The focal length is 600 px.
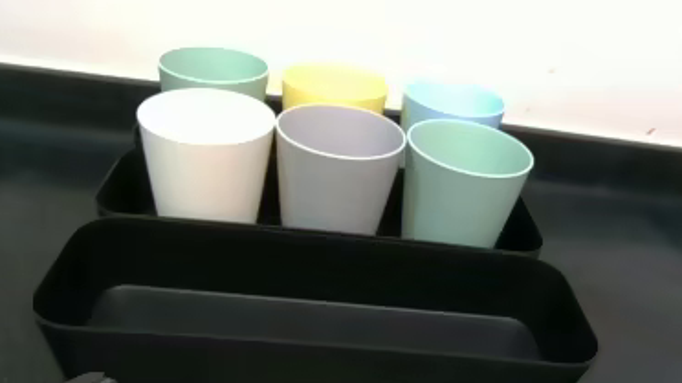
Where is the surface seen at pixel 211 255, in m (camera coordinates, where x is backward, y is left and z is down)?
(-0.342, 0.073, 0.037)

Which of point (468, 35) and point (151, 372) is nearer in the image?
point (151, 372)

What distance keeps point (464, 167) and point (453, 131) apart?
2.7 centimetres

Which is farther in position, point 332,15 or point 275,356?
point 332,15

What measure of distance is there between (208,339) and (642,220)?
0.41m

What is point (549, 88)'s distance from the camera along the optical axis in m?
0.56

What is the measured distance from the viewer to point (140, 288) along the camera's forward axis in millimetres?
349

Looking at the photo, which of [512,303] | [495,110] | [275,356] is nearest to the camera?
[275,356]

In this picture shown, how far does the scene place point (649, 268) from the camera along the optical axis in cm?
44.1

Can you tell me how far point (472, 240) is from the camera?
0.37 m

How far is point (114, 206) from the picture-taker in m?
0.39

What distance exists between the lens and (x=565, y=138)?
55.3 cm

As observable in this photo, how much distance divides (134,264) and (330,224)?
11.5cm

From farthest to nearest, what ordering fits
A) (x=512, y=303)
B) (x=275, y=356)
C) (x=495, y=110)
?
(x=495, y=110) → (x=512, y=303) → (x=275, y=356)

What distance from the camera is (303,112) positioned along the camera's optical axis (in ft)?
1.33

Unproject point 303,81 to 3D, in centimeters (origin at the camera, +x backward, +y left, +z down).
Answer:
(-47.2, 2.8, -8.5)

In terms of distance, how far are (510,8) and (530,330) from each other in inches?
11.78

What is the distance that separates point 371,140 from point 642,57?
302 mm

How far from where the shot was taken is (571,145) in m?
0.56

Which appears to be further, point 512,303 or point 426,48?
point 426,48

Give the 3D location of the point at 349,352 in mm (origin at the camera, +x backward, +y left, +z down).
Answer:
(-275, -4, 76)

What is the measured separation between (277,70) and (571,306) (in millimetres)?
332

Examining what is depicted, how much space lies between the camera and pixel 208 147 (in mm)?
329
